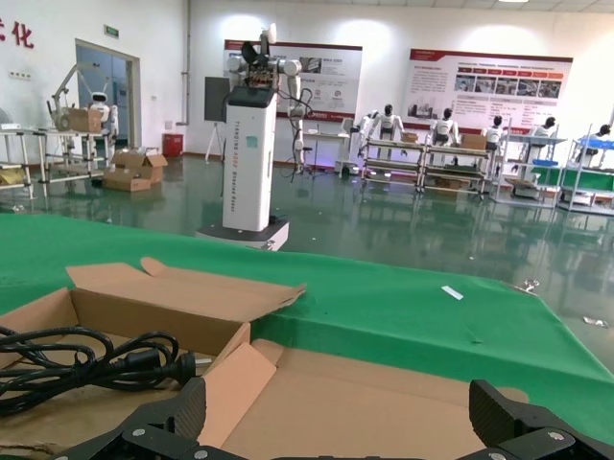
Which is the far one, the surface at (571, 111) or the surface at (299, 210)?
surface at (571, 111)
Which is the far one, the surface at (416, 182) or the bare lid panel seen at (384, 398)?
surface at (416, 182)
Which is the far one, the surface at (171, 26) or the surface at (151, 176)?
surface at (171, 26)
Estimate the true distance between the surface at (416, 182) and the bare lid panel seen at (384, 398). In m, please.
5.79
what is distance of the surface at (382, 186) to the camera
In m, please.
5.83
